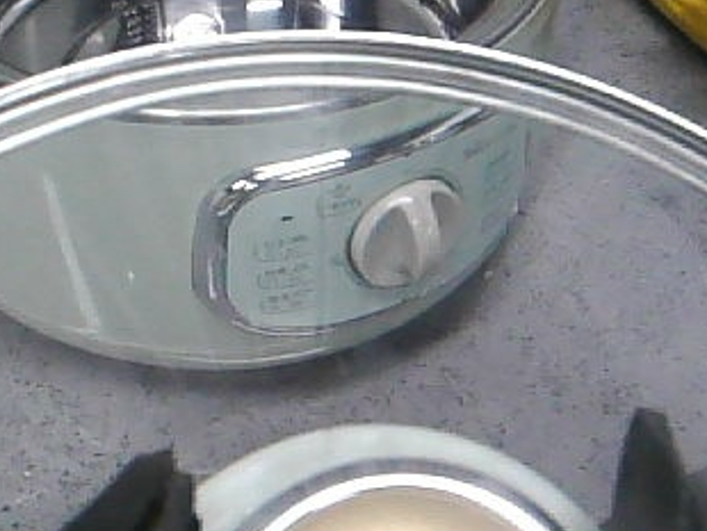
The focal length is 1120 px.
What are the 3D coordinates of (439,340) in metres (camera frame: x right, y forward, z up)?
(0.033, 0.429, -0.029)

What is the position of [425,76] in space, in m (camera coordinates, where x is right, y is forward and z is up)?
(0.011, 0.175, 0.030)

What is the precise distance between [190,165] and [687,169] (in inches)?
6.69

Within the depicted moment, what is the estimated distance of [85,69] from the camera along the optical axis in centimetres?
16.5

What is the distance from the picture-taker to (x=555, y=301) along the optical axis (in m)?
0.444

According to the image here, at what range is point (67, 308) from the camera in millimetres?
371

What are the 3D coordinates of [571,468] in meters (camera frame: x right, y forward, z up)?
(0.078, 0.394, -0.072)

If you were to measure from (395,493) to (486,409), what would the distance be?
31.0cm

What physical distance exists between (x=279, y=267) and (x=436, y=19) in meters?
0.177

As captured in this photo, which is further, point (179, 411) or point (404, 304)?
point (179, 411)

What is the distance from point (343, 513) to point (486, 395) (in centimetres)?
31.5

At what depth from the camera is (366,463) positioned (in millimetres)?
109

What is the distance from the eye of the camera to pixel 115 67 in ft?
0.543

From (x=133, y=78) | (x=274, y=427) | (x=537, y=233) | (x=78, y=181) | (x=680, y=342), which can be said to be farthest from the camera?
(x=537, y=233)

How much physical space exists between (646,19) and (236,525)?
1.676 feet

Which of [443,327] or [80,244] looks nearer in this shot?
[80,244]

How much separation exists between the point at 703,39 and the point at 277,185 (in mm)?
298

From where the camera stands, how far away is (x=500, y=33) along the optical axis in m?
0.340

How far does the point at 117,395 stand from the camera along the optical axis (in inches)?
16.10

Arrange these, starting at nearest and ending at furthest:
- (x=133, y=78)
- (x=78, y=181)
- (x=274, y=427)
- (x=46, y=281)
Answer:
(x=133, y=78), (x=78, y=181), (x=46, y=281), (x=274, y=427)

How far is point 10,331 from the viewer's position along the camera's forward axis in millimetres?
427

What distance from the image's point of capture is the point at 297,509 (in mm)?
104

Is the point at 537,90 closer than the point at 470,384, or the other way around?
the point at 537,90
